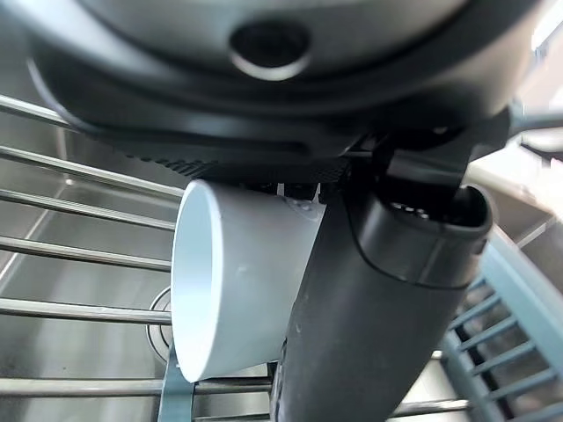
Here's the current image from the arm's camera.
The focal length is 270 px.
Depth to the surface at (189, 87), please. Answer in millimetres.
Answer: Depth: 45 mm.
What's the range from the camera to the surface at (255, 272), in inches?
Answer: 3.5 in or so.
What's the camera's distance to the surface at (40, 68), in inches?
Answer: Somewhere near 1.7 in.
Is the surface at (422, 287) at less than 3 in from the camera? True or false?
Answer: True.
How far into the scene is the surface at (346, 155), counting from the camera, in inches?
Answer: Estimated at 2.7 in.
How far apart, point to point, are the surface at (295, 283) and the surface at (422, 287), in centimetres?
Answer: About 4.7 cm, straight-line.
